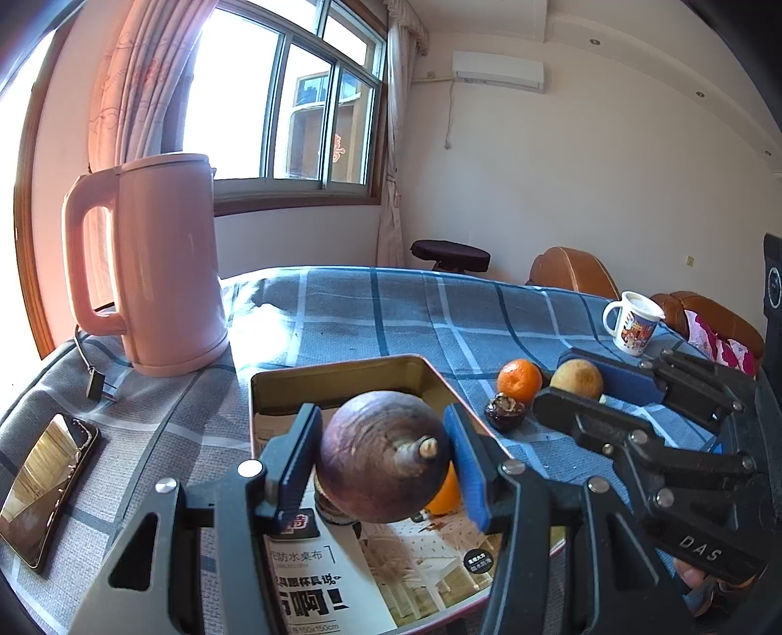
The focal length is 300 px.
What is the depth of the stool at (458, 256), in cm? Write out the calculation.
True span ≈ 57.5 cm
Opposite edges: (411, 252), (490, 260)
Apparent span = √((490 − 411)² + (260 − 252)²) = 79 px
Distance from the camera = focal length × true span / apparent span = 300 × 57.5 / 79 = 218.4 cm
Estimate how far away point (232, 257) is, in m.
1.127
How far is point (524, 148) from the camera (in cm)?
190.4
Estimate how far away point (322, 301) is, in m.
0.397
